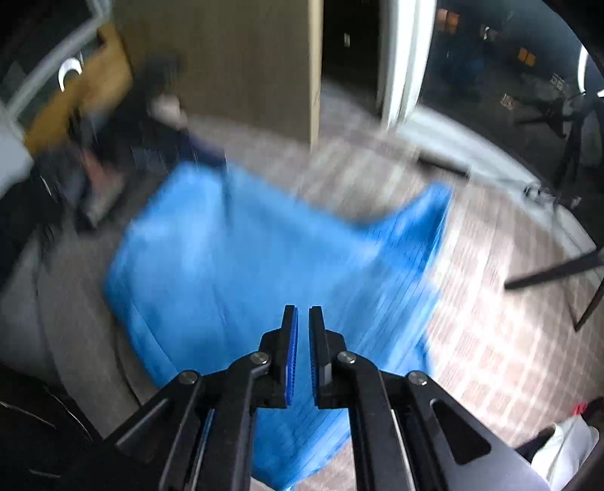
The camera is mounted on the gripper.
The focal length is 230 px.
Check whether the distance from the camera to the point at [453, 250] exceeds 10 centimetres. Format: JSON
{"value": true}
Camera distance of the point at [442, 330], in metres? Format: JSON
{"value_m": 0.230}
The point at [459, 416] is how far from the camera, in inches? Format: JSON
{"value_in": 1.7}
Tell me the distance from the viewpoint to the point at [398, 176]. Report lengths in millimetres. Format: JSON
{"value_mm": 296}
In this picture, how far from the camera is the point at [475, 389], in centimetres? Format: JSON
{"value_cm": 19.3}
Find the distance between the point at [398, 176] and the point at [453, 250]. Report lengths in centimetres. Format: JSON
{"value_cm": 12.8}
